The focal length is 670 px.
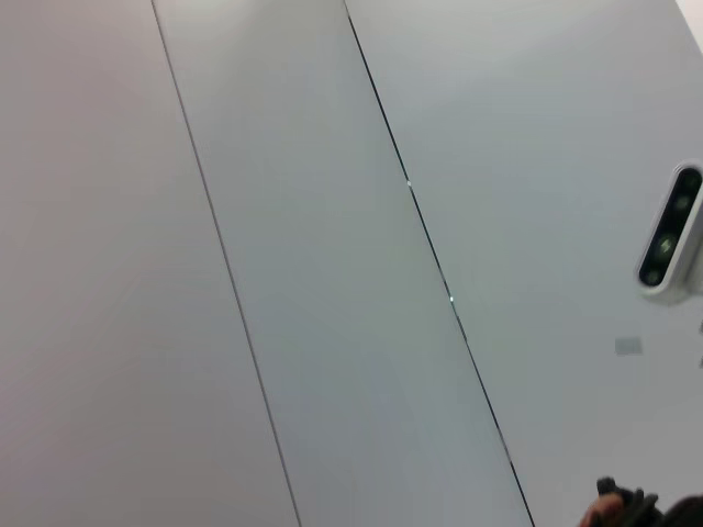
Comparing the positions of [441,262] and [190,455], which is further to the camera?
[441,262]

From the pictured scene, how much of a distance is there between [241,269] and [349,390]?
0.592 ft

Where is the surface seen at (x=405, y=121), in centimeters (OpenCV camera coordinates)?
(9.2, -21.7, 100.2)

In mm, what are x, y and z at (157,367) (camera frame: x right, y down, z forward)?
(-152, 82, 548)

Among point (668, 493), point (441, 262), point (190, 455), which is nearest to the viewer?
point (190, 455)

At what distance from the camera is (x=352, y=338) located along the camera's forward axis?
0.761 meters

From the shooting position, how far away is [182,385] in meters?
0.560

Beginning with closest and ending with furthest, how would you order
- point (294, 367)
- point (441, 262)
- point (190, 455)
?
point (190, 455), point (294, 367), point (441, 262)

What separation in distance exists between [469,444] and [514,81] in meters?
0.485

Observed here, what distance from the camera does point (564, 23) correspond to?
86.9cm

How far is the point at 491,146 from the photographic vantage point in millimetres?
926

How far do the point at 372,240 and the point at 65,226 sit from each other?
42.5 centimetres

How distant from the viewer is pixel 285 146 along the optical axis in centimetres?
80.1

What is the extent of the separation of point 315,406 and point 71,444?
0.259 m

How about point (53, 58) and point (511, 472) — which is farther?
point (511, 472)

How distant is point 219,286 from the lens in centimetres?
63.4

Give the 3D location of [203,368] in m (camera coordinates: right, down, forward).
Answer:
(-0.122, 0.089, 0.584)

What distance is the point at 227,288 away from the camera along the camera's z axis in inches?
25.27

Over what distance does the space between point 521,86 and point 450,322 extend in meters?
0.335

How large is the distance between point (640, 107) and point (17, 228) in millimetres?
703

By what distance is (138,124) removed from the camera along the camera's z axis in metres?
0.633

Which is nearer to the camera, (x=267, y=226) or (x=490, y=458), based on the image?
(x=267, y=226)

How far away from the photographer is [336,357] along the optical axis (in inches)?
28.68
